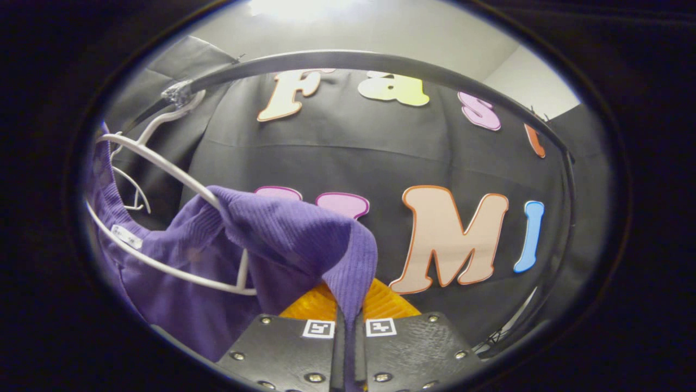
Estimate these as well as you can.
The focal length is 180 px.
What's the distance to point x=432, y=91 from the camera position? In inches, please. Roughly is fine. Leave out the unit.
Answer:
18
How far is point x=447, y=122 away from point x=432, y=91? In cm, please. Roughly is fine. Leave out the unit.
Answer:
18
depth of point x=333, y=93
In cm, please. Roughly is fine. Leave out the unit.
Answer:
48
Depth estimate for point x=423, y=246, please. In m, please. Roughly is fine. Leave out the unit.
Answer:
0.37
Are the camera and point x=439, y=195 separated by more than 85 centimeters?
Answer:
nope
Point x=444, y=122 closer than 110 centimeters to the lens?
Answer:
yep
